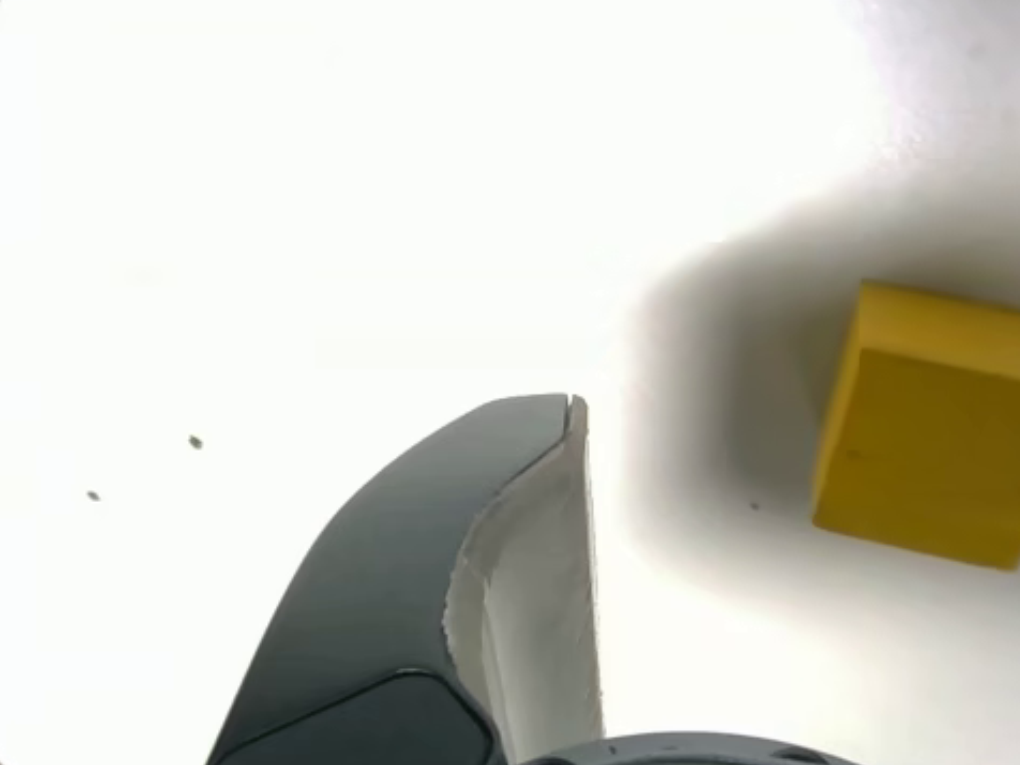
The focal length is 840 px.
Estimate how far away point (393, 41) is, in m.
0.180
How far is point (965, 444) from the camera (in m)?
0.154
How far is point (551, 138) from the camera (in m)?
0.182
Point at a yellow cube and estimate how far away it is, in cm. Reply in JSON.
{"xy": [963, 399], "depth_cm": 15.0}
